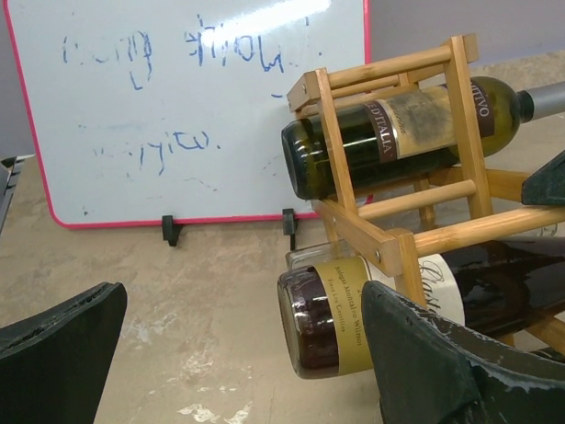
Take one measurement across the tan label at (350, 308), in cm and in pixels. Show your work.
Physical size ≈ 6.9 cm
Edges: (339, 260), (364, 370)
Apparent size = √((364 − 339)² + (370 − 260)²) = 113 px
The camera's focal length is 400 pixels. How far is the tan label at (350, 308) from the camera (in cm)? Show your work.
Distance = focal length × physical size / apparent size = 400 × 6.9 / 113 = 24.4 cm
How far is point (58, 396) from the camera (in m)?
0.099
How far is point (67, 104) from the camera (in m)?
0.482
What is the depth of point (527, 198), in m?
0.206
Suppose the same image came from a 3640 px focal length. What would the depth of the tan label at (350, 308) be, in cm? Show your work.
Distance = focal length × physical size / apparent size = 3640 × 6.9 / 113 = 222.3 cm
